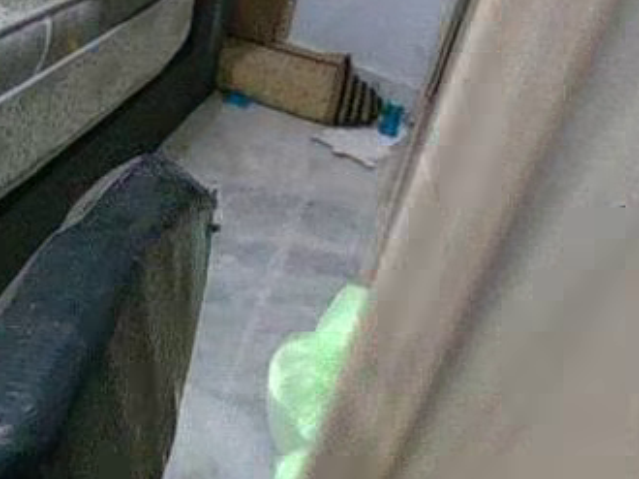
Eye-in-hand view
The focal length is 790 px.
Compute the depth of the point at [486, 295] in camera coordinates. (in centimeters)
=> 12.7 centimeters
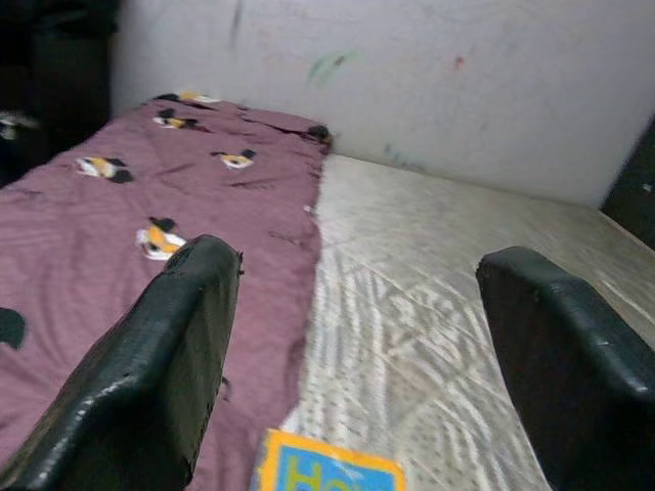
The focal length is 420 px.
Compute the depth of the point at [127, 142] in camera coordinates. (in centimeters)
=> 107.9 centimeters
